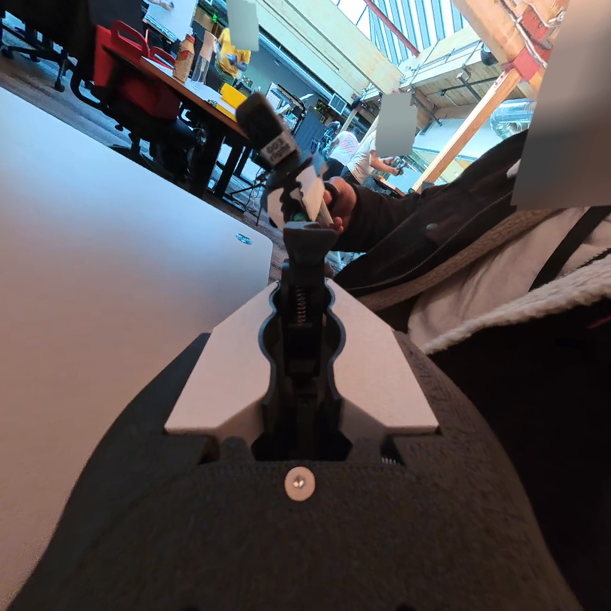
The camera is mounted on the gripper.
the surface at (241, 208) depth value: 261.2 centimeters.
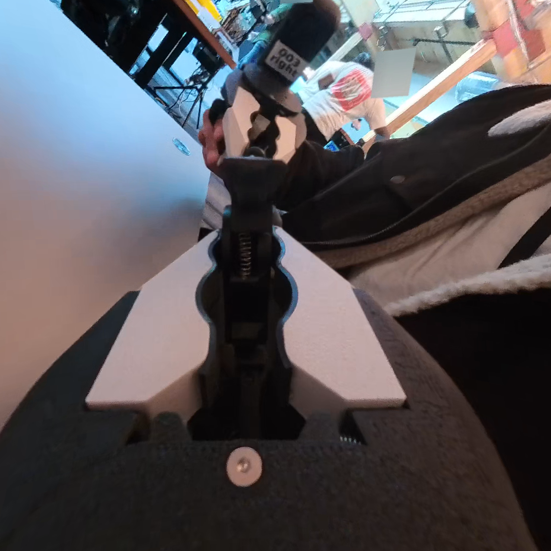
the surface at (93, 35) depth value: 179.1 centimeters.
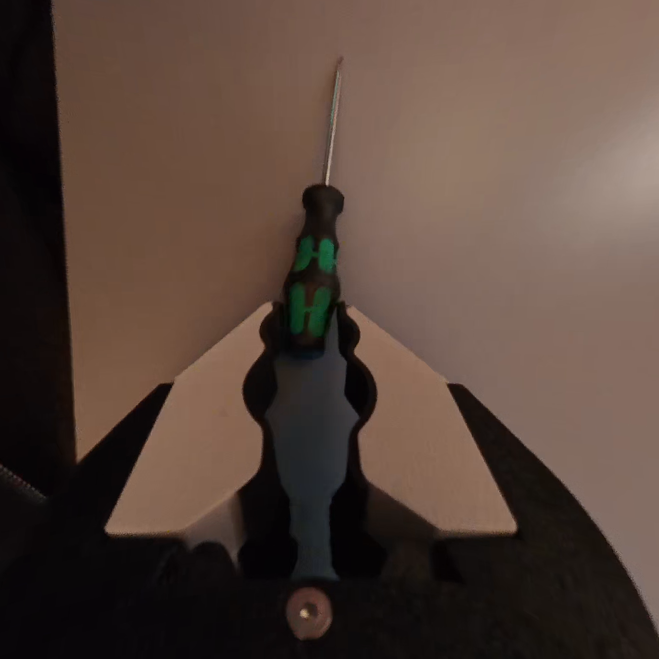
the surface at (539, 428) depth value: 16.6 centimeters.
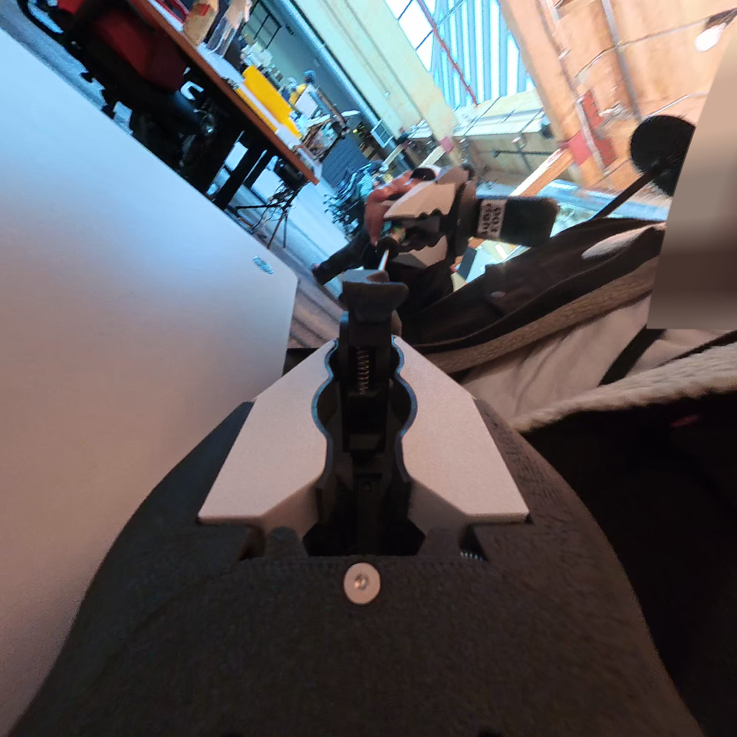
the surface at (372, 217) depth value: 32.5 centimeters.
